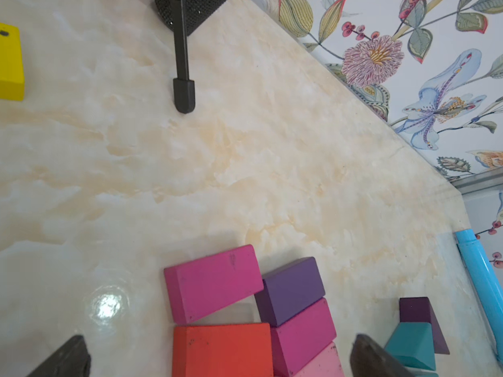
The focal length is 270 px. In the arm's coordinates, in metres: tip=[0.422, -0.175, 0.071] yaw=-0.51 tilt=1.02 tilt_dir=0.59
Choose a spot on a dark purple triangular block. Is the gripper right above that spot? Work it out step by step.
Dark purple triangular block: at (419, 313)
Going straight down, the gripper lands at: (152, 341)
Offset right in the image ≈ 0.288 m
Offset up in the image ≈ 0.013 m
Image right, in the arm's axes = (cos(yaw), sin(yaw)) = (cos(-0.51), sin(-0.51)) = (0.873, -0.488)
Image up, in the arm's axes = (-sin(yaw), cos(yaw)) = (0.488, 0.873)
Move = offset right × image right + offset up × image up = 0.288 × (0.873, -0.488) + 0.013 × (0.488, 0.873) = (0.258, -0.129) m
Target = tip + move = (0.422, -0.175) + (0.258, -0.129) = (0.680, -0.304) m
Length of the move = √(0.258² + (-0.129)²) = 0.288 m
Lined up (within 0.02 m)? 0.288 ≥ 0.02, so no
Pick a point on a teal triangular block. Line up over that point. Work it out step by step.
Teal triangular block: at (410, 350)
Going straight down, the gripper lands at: (152, 341)
Offset right in the image ≈ 0.240 m
Offset up in the image ≈ -0.017 m
Image right, in the arm's axes = (cos(yaw), sin(yaw)) = (cos(-0.51), sin(-0.51)) = (0.873, -0.488)
Image up, in the arm's axes = (-sin(yaw), cos(yaw)) = (0.488, 0.873)
Move = offset right × image right + offset up × image up = 0.240 × (0.873, -0.488) + (-0.017) × (0.488, 0.873) = (0.201, -0.132) m
Target = tip + move = (0.422, -0.175) + (0.201, -0.132) = (0.623, -0.307) m
Length of the move = √(0.201² + (-0.132)²) = 0.240 m
Lined up to begin with (within 0.02 m)? 0.240 ≥ 0.02, so no
